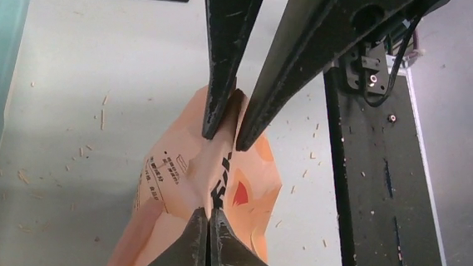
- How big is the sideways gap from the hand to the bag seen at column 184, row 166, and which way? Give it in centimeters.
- 1.3 cm to the left
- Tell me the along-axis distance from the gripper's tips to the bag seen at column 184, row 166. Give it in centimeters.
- 3.8 cm
